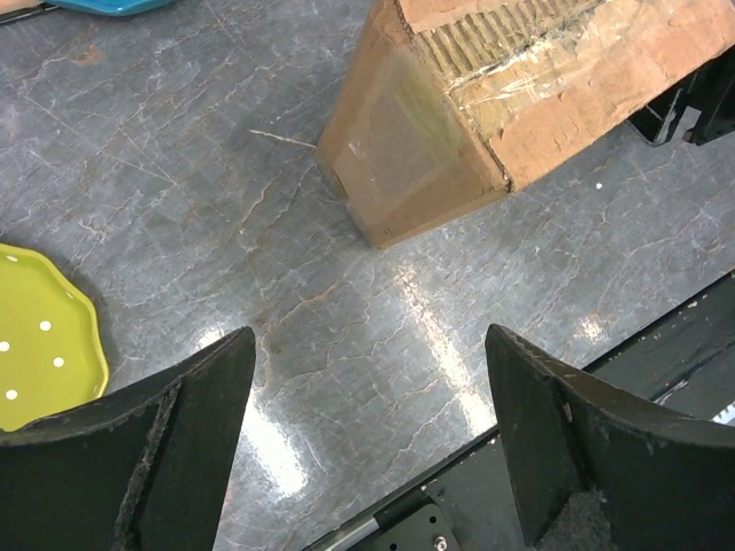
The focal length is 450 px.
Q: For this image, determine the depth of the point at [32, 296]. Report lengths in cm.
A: roughly 32.9 centimetres
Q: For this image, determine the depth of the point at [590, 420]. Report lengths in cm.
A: roughly 7.7 centimetres
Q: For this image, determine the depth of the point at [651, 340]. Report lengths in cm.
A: roughly 45.5 centimetres
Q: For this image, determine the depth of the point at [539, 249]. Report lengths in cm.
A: roughly 43.5 centimetres
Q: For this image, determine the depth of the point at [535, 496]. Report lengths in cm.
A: roughly 10.3 centimetres
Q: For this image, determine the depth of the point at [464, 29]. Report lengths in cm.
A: roughly 18.6 centimetres
